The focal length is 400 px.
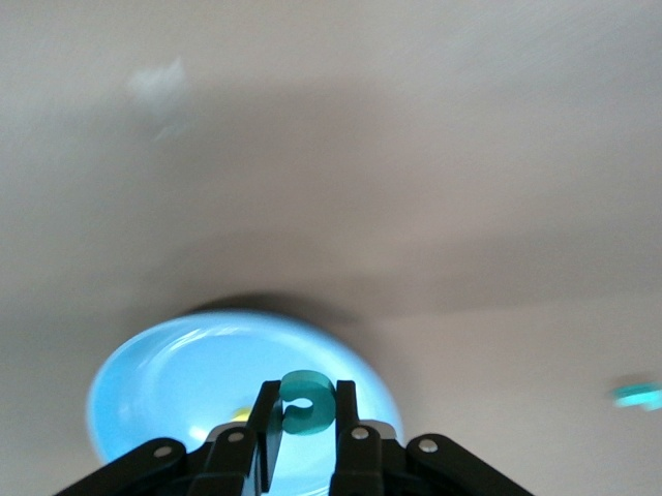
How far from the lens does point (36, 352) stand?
265mm

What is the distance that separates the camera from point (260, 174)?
208 millimetres

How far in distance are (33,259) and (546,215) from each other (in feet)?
0.96

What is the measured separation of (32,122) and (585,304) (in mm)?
317

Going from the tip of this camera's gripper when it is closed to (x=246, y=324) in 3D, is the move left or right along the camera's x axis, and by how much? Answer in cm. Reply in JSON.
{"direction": "left", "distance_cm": 4.2}

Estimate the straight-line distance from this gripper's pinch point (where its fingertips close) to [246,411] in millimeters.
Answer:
124

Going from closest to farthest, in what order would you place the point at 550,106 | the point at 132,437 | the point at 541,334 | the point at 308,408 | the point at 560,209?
the point at 308,408, the point at 550,106, the point at 560,209, the point at 541,334, the point at 132,437

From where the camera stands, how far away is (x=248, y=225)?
22.0 cm

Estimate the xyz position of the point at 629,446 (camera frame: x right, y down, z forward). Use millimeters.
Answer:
(207, 137, 279)

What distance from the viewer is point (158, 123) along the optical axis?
0.655 feet

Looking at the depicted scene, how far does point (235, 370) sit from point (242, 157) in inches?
5.39

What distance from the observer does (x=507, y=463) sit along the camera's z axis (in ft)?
0.95

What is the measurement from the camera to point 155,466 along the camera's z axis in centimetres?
10.2

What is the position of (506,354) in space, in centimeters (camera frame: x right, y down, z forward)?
(10.8, 6.4, 25.0)

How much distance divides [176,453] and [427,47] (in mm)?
186

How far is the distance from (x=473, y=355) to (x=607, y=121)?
14.8 cm

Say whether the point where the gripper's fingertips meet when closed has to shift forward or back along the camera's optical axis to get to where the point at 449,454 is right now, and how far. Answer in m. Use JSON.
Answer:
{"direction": "back", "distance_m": 0.060}

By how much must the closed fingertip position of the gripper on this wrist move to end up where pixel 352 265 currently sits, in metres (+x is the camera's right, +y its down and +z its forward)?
(0.021, -0.055, 0.064)

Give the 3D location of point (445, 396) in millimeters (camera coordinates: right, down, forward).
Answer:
(74, 96, 266)

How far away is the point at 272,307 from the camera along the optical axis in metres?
0.24

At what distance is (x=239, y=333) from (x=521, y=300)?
0.17 metres

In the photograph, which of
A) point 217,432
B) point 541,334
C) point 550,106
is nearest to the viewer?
point 217,432

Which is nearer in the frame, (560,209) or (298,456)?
(560,209)

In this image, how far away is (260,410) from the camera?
0.13 metres

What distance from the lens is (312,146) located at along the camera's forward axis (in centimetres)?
20.2

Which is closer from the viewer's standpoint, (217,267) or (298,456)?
(217,267)

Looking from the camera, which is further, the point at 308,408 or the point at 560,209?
the point at 560,209
